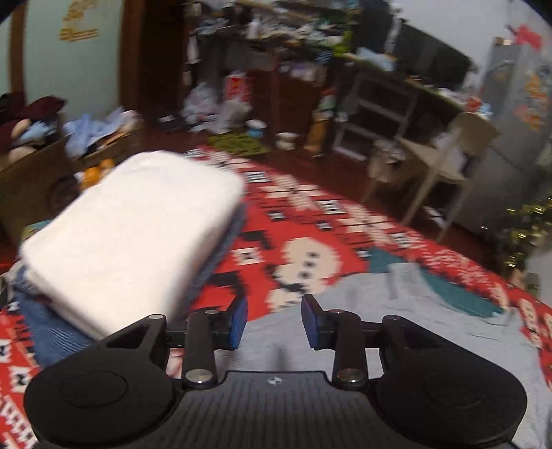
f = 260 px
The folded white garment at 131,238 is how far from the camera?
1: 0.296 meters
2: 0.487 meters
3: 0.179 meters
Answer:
3: 0.179 meters
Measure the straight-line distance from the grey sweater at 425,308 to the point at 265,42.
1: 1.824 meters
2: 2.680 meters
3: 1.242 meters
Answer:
1: 1.824 meters
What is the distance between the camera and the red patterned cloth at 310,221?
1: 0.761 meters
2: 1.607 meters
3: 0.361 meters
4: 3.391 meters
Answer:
3: 0.361 meters
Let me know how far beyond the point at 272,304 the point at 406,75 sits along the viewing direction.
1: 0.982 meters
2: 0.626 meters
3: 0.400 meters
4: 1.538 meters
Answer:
1: 0.982 meters
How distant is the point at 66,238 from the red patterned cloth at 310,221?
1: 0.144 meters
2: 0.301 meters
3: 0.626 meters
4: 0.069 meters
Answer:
2: 0.301 meters
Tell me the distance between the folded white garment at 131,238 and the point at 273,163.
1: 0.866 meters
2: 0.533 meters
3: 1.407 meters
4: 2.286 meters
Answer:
3: 1.407 meters
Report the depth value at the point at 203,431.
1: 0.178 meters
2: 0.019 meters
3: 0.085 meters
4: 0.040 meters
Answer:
4: 0.040 meters
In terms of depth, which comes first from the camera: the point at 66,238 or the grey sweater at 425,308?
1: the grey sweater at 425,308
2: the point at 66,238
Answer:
2: the point at 66,238
